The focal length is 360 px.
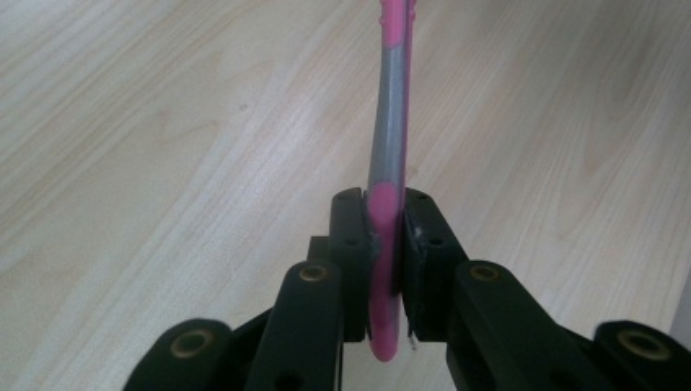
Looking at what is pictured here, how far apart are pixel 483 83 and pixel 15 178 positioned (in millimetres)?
222

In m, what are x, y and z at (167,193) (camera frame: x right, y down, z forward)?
(-0.078, -0.001, 0.153)

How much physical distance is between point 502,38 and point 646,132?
99mm

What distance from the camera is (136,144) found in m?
0.15

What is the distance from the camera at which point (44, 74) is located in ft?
0.51

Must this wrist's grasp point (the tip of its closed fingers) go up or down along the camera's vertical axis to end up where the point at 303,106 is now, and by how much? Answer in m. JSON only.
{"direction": "up", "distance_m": 0.051}

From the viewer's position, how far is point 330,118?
17.3 centimetres

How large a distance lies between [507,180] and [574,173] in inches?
1.58

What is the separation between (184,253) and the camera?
0.15 m

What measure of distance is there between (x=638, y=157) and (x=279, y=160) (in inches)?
7.78

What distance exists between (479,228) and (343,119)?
0.09 m

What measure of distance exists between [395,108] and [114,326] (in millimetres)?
140

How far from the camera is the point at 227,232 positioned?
6.05 inches

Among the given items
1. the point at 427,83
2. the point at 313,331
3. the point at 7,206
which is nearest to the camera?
the point at 313,331

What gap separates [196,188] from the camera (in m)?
0.16

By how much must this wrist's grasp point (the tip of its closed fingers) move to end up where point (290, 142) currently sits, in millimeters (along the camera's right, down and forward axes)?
(-35, -33, 53)

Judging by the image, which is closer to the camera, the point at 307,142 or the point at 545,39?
the point at 307,142

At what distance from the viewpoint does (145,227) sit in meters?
0.15

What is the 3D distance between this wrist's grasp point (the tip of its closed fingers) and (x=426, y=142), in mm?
79

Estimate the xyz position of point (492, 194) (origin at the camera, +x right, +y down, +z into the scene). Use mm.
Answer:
(74, -1, 177)

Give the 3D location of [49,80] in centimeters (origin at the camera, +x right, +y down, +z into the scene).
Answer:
(-13.1, -5.1, 15.5)

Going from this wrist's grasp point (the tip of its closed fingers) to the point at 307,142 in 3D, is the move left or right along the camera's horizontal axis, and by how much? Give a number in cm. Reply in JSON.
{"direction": "left", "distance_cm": 2.8}

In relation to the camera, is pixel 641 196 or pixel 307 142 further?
pixel 641 196

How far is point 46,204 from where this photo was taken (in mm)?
144

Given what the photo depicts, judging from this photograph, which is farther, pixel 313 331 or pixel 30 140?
pixel 30 140

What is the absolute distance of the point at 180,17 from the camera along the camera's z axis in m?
0.17

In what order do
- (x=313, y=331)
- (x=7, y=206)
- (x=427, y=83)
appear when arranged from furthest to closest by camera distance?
1. (x=427, y=83)
2. (x=7, y=206)
3. (x=313, y=331)
